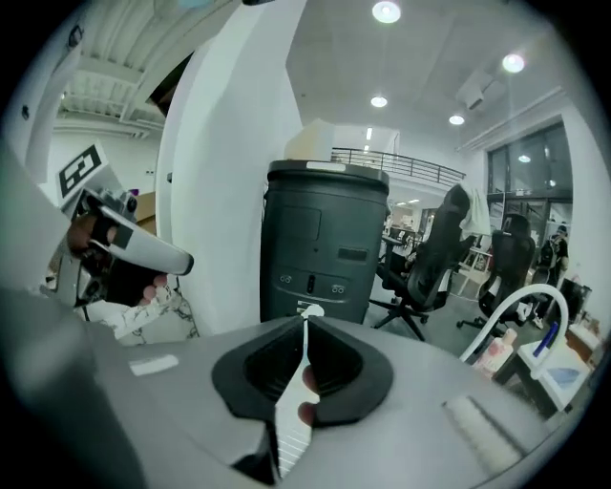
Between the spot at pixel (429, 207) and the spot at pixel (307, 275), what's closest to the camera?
spot at pixel (307, 275)
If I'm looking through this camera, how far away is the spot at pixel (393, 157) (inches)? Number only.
170.2
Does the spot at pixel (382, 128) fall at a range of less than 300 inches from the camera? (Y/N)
Y
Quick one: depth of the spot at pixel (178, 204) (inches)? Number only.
12.8
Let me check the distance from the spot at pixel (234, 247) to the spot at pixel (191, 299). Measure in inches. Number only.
9.8
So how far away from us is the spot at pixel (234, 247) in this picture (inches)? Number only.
16.5
